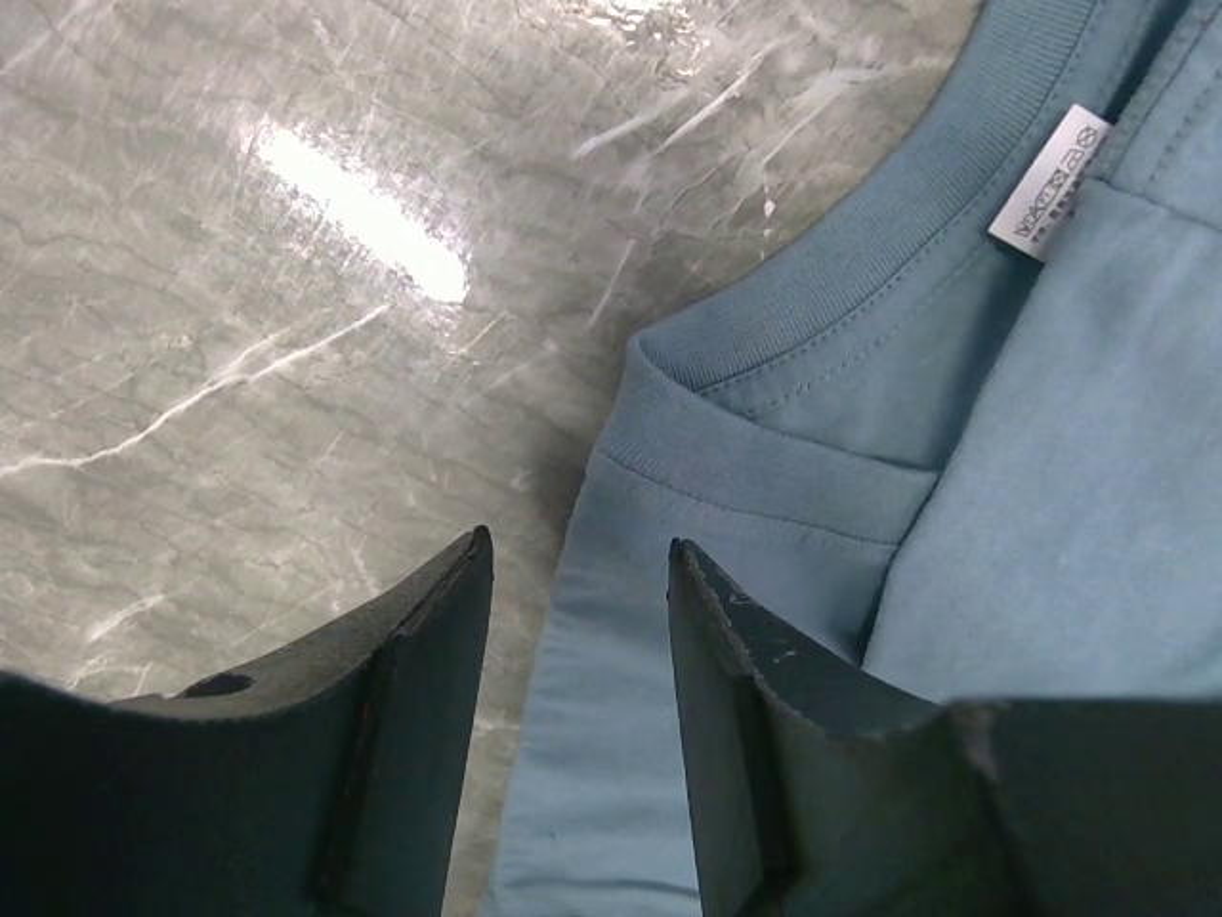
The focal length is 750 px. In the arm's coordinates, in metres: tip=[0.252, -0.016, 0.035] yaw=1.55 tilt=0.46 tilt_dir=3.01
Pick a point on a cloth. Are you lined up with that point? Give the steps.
Cloth: at (791, 411)
Where the gripper would land: (577, 502)
Gap right in the picture ≈ 0.047 m
Gap up in the picture ≈ 0.021 m
Picture right, in the arm's axes = (cos(yaw), sin(yaw)) = (cos(1.55), sin(1.55)) = (0.021, 1.000)
Picture up, in the arm's axes = (-sin(yaw), cos(yaw)) = (-1.000, 0.021)
Move = gap right × picture right + gap up × picture up = 0.047 × (0.021, 1.000) + 0.021 × (-1.000, 0.021) = (-0.020, 0.047) m
Goal = tip + move = (0.252, -0.016) + (-0.020, 0.047) = (0.232, 0.031) m
Length of the move = √((-0.020)² + 0.047²) = 0.051 m
Lined up (within 0.02 m)? 0.051 ≥ 0.02, so no
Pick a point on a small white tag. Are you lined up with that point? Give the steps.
Small white tag: at (1037, 209)
Where the gripper would land: (577, 502)
Gap right in the picture ≈ 0.086 m
Gap up in the picture ≈ 0.064 m
Picture right, in the arm's axes = (cos(yaw), sin(yaw)) = (cos(1.55), sin(1.55)) = (0.021, 1.000)
Picture up, in the arm's axes = (-sin(yaw), cos(yaw)) = (-1.000, 0.021)
Move = gap right × picture right + gap up × picture up = 0.086 × (0.021, 1.000) + 0.064 × (-1.000, 0.021) = (-0.062, 0.087) m
Goal = tip + move = (0.252, -0.016) + (-0.062, 0.087) = (0.190, 0.071) m
Length of the move = √((-0.062)² + 0.087²) = 0.107 m
Lined up (within 0.02 m)? 0.107 ≥ 0.02, so no
